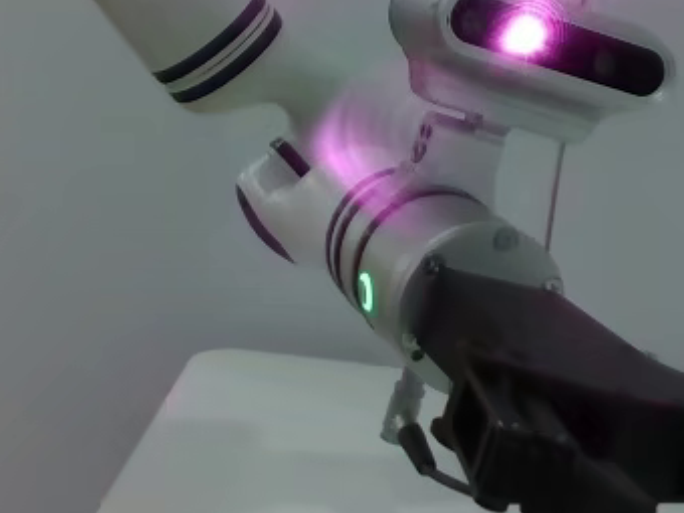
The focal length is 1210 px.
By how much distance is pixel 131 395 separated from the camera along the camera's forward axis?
2.834 ft

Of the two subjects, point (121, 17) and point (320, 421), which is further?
point (320, 421)

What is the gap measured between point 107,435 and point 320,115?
426 millimetres

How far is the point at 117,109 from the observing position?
0.803 metres

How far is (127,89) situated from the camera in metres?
0.798

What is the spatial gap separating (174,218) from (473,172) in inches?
14.77

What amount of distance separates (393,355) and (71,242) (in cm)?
23.2

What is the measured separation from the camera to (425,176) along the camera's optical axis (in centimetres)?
48.3

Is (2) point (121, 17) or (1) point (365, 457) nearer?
(2) point (121, 17)

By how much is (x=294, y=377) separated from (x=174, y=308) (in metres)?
0.110

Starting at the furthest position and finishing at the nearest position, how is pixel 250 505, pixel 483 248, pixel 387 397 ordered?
pixel 387 397 → pixel 250 505 → pixel 483 248

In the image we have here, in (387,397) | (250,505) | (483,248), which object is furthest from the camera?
(387,397)

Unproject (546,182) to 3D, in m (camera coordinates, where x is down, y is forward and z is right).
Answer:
(-0.049, 0.802, 0.135)

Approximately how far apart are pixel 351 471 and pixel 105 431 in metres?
0.274

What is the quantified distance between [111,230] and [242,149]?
0.106 m

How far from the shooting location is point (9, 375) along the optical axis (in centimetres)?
86.8

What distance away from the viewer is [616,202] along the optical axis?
2.638 ft

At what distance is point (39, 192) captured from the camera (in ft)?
2.705

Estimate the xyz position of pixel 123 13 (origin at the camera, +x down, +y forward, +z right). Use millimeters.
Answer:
(-96, 478, -86)

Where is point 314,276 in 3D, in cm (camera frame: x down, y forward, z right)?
(1.4, 83.0, -1.8)

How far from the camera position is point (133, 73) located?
794mm

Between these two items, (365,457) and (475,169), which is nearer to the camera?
(475,169)

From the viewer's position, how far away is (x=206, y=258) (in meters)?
0.830
